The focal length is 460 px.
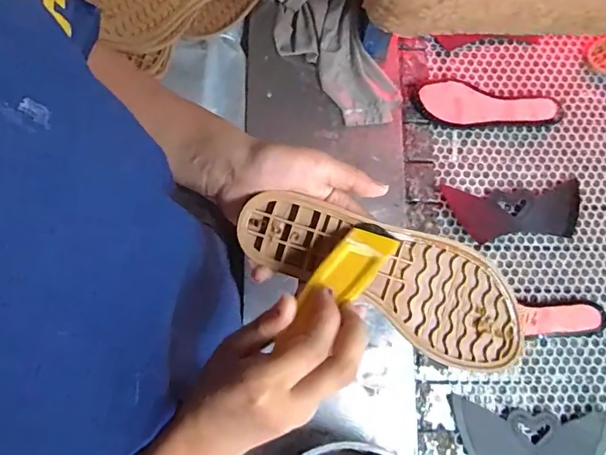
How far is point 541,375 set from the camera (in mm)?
661

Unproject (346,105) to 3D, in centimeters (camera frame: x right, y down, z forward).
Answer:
(6.7, -19.0, 71.2)

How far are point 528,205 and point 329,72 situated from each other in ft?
1.213

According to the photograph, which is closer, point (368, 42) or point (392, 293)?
point (392, 293)

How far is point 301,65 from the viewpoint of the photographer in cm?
72.4

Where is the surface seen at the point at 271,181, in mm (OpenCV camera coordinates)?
(-22, -32, 317)

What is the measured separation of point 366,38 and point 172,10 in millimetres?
281

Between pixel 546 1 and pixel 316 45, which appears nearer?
pixel 546 1

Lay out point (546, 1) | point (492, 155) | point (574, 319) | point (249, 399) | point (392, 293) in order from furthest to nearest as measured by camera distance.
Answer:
point (492, 155), point (574, 319), point (546, 1), point (392, 293), point (249, 399)

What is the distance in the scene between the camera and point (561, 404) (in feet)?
2.137

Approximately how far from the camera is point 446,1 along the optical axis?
0.565m

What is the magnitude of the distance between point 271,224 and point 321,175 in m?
0.050

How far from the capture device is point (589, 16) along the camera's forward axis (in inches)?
22.88

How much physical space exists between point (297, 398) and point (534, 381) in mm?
539

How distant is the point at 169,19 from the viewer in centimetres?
63.2

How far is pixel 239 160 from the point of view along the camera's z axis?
32.0 cm

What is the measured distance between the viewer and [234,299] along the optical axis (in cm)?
45.3

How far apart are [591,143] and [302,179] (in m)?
0.634

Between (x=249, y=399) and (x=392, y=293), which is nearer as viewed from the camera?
(x=249, y=399)

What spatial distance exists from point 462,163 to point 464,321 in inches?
16.45

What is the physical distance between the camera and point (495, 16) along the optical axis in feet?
1.932

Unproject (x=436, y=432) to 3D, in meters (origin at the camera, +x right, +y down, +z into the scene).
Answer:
(0.186, 0.287, 0.643)

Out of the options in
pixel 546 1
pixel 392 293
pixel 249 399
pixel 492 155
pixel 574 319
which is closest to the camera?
pixel 249 399
